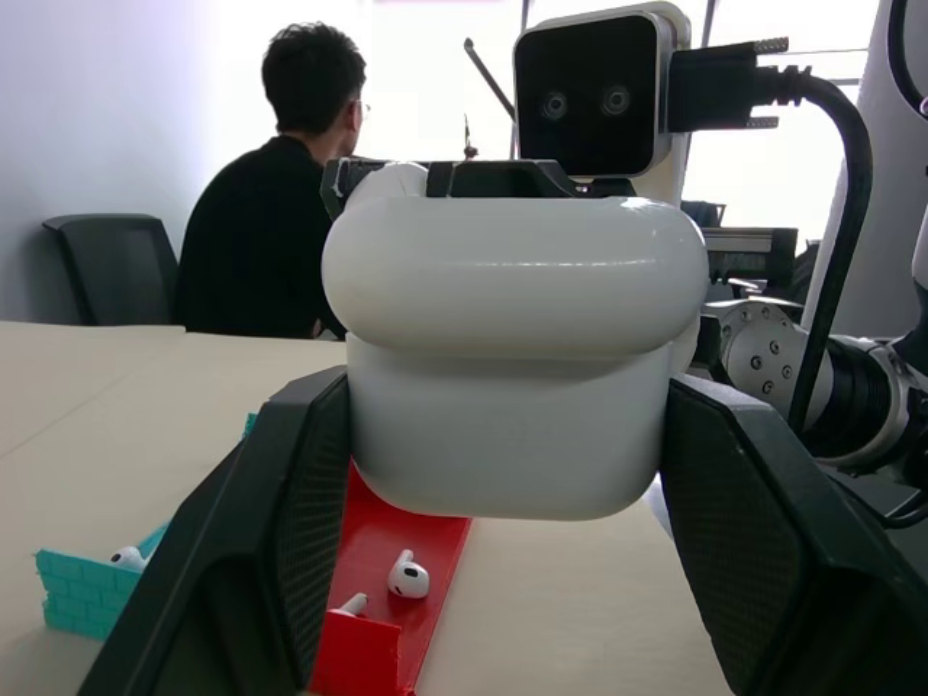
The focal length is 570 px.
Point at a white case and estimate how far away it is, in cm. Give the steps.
Position in the image: (515, 379)
Endpoints: (347, 329), (670, 376)
Span in pixels = sqrt((670 - 347)^2 + (376 - 329)^2) = 326 px
Actual span ≈ 4.8 cm
Distance = focal length * actual span / span in pixels = 570 * 4.8 / 326 = 8.4 cm
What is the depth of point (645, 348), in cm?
7.8
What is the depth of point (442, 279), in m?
0.07
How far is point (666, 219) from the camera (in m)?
0.08
